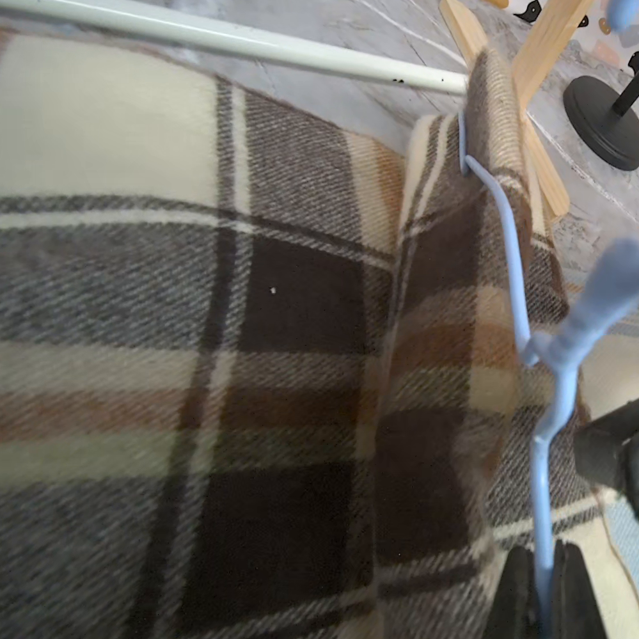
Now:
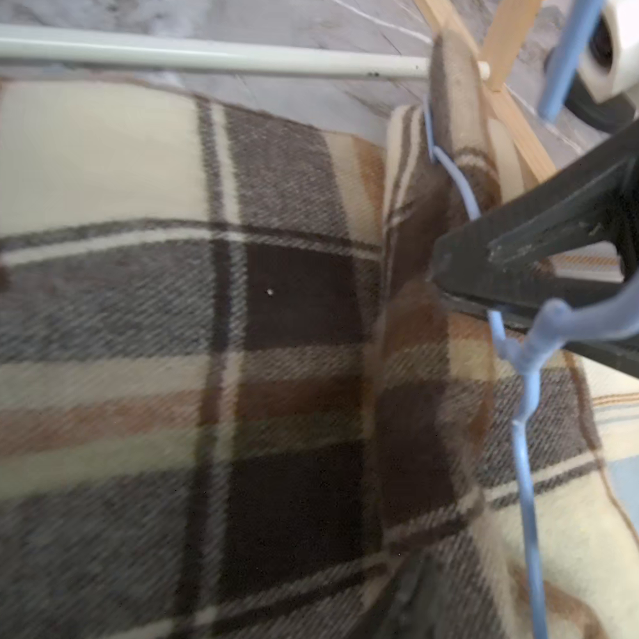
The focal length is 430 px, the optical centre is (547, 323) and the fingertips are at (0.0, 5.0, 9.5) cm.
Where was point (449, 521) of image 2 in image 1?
[460, 566]
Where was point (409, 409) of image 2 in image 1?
[422, 436]
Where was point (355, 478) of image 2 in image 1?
[343, 503]
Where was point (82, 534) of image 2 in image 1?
[25, 545]
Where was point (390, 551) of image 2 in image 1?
[379, 592]
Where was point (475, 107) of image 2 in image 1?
[515, 129]
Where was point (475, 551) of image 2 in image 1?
[485, 602]
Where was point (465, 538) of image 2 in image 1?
[475, 587]
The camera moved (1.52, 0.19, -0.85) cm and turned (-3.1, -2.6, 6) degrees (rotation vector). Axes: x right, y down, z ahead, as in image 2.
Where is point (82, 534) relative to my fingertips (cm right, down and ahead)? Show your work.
In image 1: (25, 545)
Lens distortion: small
Without the rotation = (25, 545) rotated by (3.1, 2.6, -6) degrees = (106, 554)
Parallax in x = 106 − 82 = 24 px
Pixels from centre = 106 − 547 = -441 px
Depth = (focal length × move right − pixels from centre × move ahead) / parallax = (430 × 1.52 − (-441) × (-0.85)) / 24 = (653.6 − 374.85) / 24 = 278.75 / 24 = 11.6 cm
Right of the camera ≈ -12.6 cm
Down from the camera ≈ 5.3 cm
Offset = (right, down, depth) − fingertips = (-12.6, 5.3, 11.6) − (0.0, 5.0, 9.5) = (-12.6, 0.3, 2.1) cm
If I closed now, would that point be between the fingertips? no
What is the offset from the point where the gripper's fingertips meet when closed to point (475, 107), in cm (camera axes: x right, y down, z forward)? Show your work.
In image 1: (515, 129)
Lens distortion: small
Without the rotation = (515, 129) rotated by (3.1, 2.6, -6) degrees = (512, 105)
Parallax in x = 512 − 475 = 37 px
Pixels from centre = 512 − 547 = -35 px
Depth = (focal length × move right − pixels from centre × move ahead) / parallax = (430 × 1.52 − (-35) × (-0.85)) / 37 = (653.6 − 29.75) / 37 = 623.85 / 37 = 16.9 cm
Right of the camera ≈ -2.8 cm
Down from the camera ≈ -8.0 cm
Offset = (right, down, depth) − fingertips = (-2.8, -8.0, 16.9) − (0.0, 5.0, 9.5) = (-2.8, -13.0, 7.4) cm
If I closed now, would that point be between the fingertips? no
